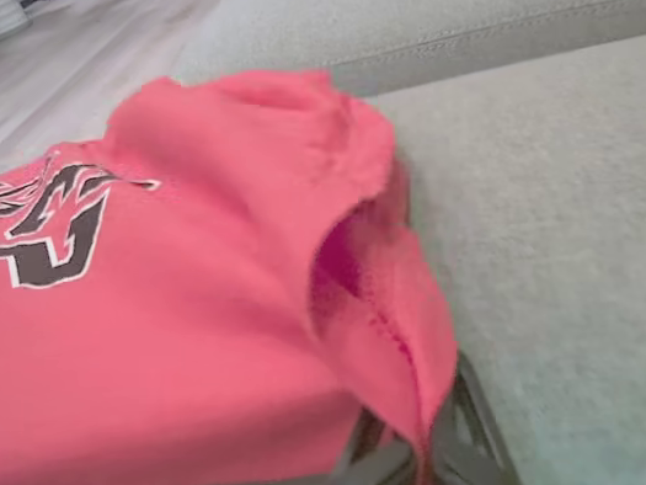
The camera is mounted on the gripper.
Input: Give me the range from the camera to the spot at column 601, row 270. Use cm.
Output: 14.6
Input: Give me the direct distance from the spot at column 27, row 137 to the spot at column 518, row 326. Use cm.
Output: 184.0
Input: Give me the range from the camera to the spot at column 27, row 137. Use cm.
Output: 176.5
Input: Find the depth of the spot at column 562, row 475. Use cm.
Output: 10.7
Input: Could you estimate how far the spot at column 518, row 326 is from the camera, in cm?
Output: 14.0
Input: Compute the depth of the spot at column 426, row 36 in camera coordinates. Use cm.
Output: 47.7
